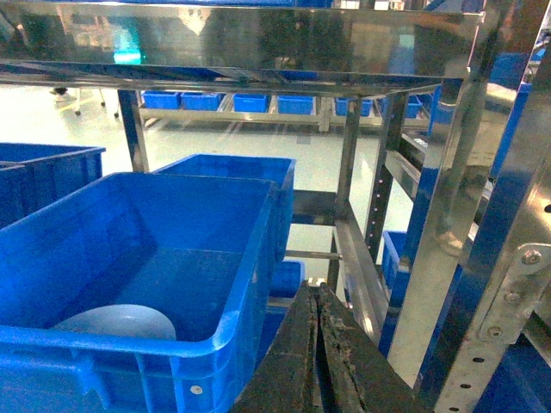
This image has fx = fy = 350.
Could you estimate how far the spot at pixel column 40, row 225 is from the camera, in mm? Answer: roughly 482 millimeters
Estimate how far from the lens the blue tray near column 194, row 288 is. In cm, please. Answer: roughly 61.0 centimeters
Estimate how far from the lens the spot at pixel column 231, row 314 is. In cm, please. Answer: roughly 29.1 centimeters
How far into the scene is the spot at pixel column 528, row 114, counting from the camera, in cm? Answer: roughly 28.5 centimeters
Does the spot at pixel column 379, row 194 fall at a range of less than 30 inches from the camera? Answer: no
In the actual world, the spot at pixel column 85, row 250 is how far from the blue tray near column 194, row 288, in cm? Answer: roughly 19.3 centimeters
